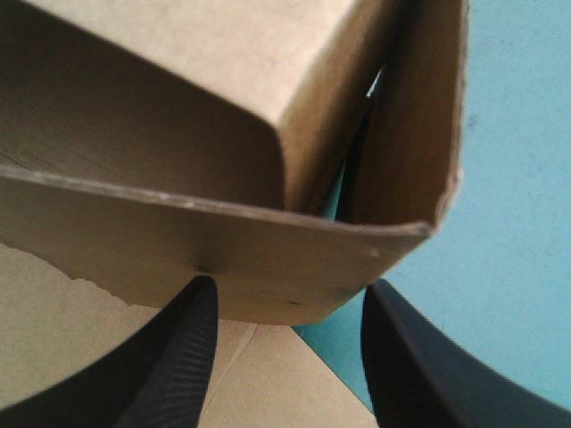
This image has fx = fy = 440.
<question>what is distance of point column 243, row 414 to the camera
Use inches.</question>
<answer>9.4</answer>
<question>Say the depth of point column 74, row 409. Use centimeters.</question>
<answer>6.2</answer>
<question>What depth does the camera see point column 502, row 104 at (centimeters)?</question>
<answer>27.4</answer>
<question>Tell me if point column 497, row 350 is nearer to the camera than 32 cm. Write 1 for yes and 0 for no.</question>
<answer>1</answer>
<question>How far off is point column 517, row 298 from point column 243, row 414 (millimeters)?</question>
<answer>165</answer>
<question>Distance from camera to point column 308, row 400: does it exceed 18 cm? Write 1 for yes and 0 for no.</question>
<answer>1</answer>
